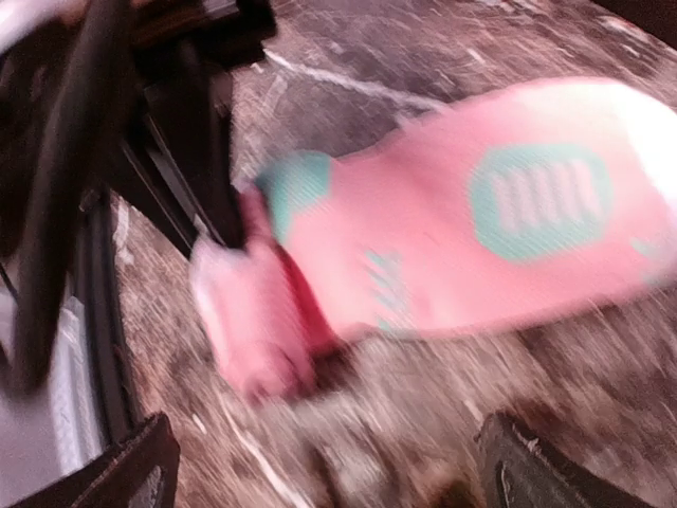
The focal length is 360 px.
- Find the distance between point (402, 49) and the camera. No need to be exact.
- About 179 mm.
- How far does point (522, 248) lie from the point of view of this shot? No need to be exact.
- About 107 mm.
- Where along the depth axis is point (257, 430), counting from the camera? No need to be exact.
- About 136 mm.
- Of the two, point (300, 255) and point (112, 200), which is closest to the camera?
- Point (300, 255).
- If I'm looking through this camera, how far away is point (485, 413)? No need to be exact.
- About 100 mm.
- Estimate how far from the lens point (547, 290) is. No need to be exact.
- About 99 mm.
